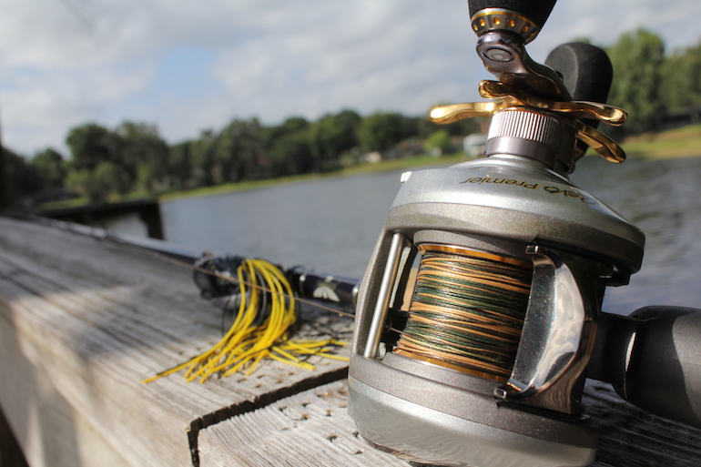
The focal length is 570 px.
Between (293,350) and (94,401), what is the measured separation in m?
0.57

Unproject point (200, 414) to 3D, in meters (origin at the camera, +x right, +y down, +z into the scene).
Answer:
(-0.30, 0.36, 1.14)

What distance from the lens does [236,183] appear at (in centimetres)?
3675

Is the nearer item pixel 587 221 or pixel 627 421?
pixel 587 221

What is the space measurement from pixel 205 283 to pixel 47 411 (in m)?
0.88

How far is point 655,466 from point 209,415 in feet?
2.59

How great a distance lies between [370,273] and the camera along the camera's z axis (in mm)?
905

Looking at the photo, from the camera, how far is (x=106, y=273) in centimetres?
295

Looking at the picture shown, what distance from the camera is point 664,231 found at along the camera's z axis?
462 cm

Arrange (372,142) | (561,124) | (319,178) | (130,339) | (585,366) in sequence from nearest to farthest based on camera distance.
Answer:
(585,366)
(561,124)
(130,339)
(319,178)
(372,142)

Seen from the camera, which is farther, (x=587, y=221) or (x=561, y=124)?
(x=561, y=124)

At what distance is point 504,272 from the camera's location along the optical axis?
0.81 metres

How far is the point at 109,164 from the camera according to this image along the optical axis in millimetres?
40656

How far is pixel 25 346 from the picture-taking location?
7.53 feet

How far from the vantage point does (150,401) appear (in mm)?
1270

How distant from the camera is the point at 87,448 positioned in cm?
176

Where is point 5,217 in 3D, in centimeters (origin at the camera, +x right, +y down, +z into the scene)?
(-484, -23, 806)

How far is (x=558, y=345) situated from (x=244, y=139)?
39.8m

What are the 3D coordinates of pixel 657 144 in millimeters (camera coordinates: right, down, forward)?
(10538, -3060, 19688)

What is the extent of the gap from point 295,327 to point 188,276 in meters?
1.10

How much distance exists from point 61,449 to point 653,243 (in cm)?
399

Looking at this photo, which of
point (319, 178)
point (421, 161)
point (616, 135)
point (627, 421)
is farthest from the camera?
point (421, 161)
